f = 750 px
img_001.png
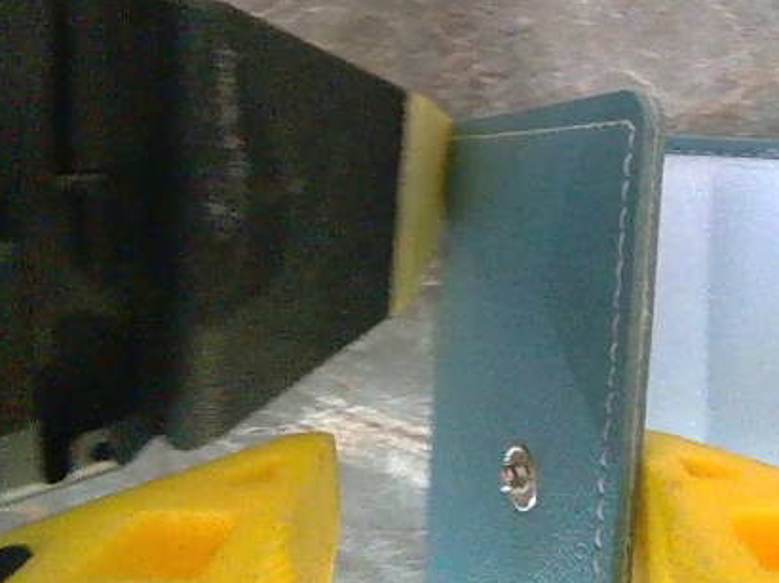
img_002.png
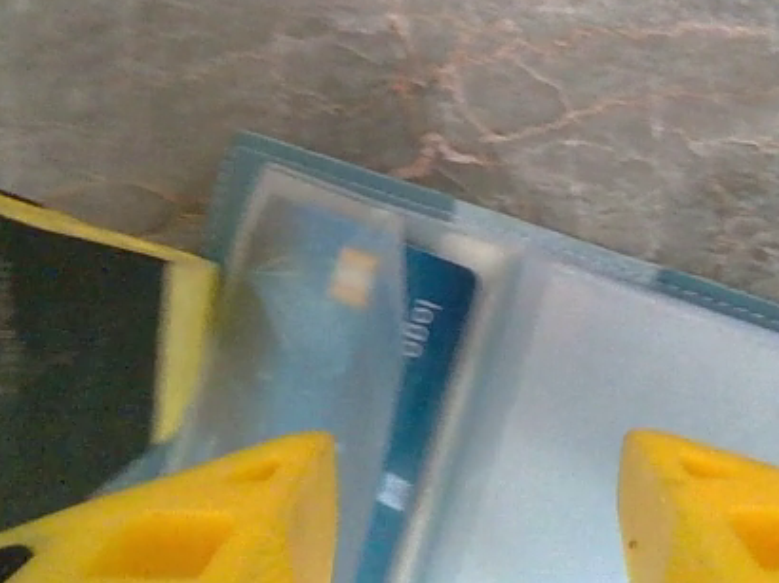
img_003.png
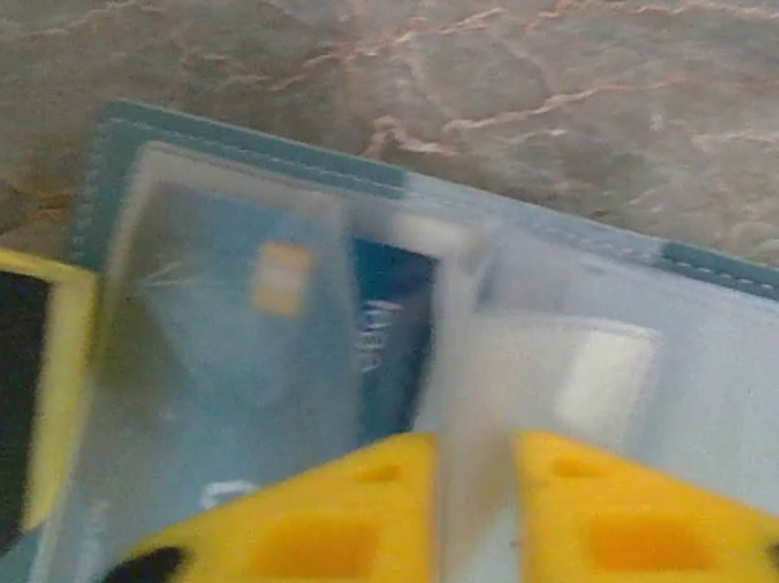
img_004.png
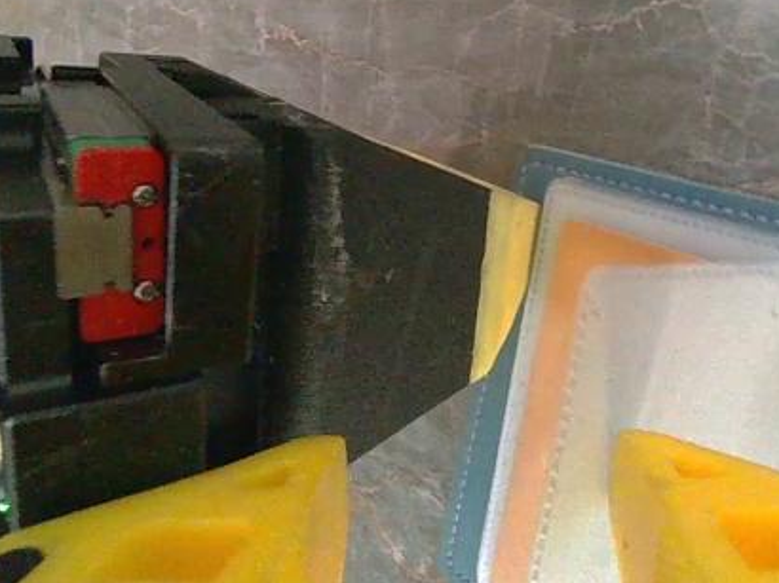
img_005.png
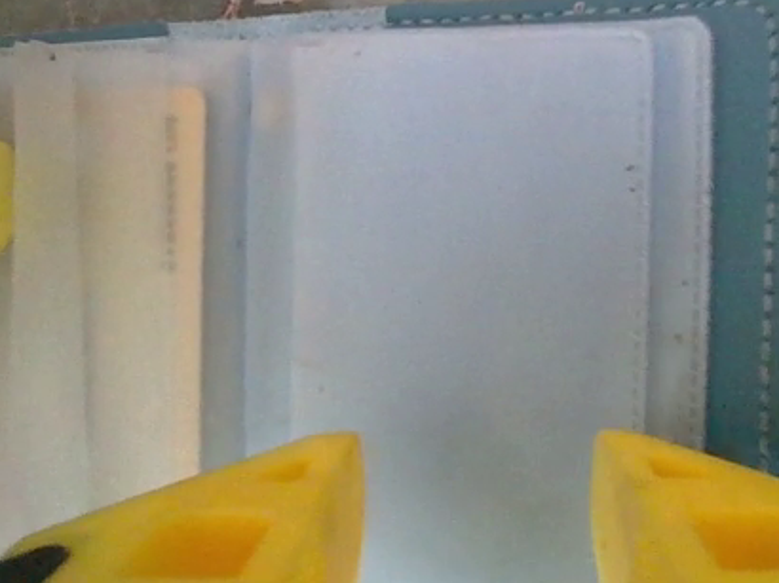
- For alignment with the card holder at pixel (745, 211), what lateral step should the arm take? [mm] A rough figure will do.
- Approximately 35 millimeters to the right.
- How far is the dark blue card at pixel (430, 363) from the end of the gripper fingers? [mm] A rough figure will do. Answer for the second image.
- About 60 millimeters straight-line.
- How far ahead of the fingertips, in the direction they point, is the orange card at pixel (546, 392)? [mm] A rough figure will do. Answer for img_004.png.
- The orange card at pixel (546, 392) is 58 millimeters ahead.
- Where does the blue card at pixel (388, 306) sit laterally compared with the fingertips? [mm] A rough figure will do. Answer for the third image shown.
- 15 millimeters to the left, roughly.
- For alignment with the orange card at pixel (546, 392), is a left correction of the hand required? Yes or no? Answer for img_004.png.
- no
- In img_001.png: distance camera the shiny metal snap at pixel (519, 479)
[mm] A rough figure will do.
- Somewhere near 100 millimeters.
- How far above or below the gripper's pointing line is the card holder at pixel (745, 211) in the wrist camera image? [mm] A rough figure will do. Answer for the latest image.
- Around 26 millimeters up, I think.
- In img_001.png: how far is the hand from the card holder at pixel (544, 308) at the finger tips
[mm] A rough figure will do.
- 21 millimeters.
